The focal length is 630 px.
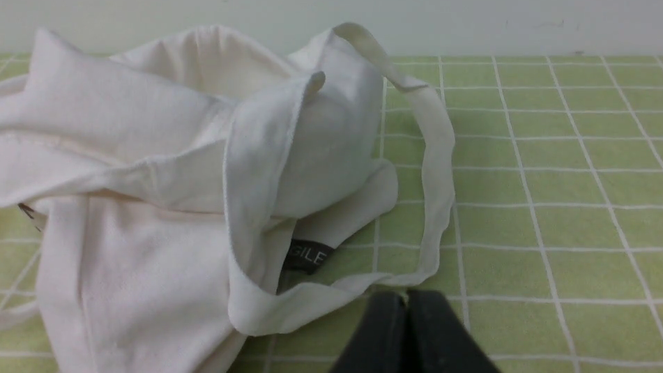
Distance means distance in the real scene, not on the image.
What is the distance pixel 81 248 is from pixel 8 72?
0.362 meters

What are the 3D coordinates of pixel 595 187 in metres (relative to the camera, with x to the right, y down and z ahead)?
(0.175, 0.001, 0.410)

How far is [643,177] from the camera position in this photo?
419 millimetres

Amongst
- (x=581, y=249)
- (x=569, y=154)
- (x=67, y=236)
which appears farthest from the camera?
(x=569, y=154)

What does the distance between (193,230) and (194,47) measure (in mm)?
151

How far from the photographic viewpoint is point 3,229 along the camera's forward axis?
397 millimetres

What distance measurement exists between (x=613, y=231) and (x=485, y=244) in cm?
8.1

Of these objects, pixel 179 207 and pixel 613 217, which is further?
pixel 613 217

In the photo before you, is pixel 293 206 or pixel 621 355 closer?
pixel 621 355

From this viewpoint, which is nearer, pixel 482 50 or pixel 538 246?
pixel 538 246

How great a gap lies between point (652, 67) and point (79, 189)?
19.34 inches

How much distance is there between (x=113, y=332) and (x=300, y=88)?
0.407 feet

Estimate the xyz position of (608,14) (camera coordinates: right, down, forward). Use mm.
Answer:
(242, -150, 536)

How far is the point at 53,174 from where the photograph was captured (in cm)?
27.5

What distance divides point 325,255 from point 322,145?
3.16 inches

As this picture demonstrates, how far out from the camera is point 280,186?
0.282 m

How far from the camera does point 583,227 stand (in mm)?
379

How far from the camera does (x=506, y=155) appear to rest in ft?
1.454

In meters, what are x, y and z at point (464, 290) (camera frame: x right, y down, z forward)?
(0.072, 0.056, 0.339)

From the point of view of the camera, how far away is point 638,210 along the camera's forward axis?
15.40 inches

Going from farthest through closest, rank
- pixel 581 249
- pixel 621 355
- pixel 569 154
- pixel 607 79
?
pixel 607 79 → pixel 569 154 → pixel 581 249 → pixel 621 355

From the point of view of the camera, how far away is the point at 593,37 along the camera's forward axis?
55.2 centimetres

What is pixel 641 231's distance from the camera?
37.6 centimetres
